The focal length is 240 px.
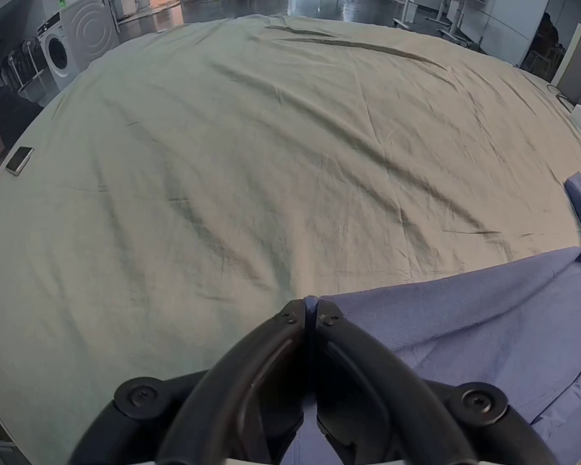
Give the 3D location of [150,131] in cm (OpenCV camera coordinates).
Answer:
(-19.5, -12.8, 27.1)

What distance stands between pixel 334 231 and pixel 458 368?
0.509ft

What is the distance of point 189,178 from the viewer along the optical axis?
0.230 meters

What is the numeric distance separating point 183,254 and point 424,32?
139.42 inches

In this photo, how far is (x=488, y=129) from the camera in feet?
0.879

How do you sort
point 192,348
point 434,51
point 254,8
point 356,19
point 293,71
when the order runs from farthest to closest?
point 254,8 → point 356,19 → point 434,51 → point 293,71 → point 192,348

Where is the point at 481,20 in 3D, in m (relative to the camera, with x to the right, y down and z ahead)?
(2.560, -2.824, 1.570)

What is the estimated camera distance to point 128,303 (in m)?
0.173

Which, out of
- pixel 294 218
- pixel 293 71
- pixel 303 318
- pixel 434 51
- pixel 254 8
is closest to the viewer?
pixel 303 318

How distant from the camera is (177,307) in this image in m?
0.172

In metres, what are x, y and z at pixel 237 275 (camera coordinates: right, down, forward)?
(-0.042, 0.034, 0.183)

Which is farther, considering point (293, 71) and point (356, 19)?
point (356, 19)

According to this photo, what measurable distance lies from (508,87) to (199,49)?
0.805 m

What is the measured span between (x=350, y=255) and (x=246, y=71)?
34.8 centimetres

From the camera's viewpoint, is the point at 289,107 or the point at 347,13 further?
the point at 347,13

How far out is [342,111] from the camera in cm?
27.5

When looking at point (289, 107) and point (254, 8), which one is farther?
point (254, 8)

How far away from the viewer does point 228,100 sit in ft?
0.966

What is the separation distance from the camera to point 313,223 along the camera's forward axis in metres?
0.201

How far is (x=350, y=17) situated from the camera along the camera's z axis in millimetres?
2097

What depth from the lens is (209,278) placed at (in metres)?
0.183

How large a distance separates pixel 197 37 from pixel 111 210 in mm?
568

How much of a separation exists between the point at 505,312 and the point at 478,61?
0.752m
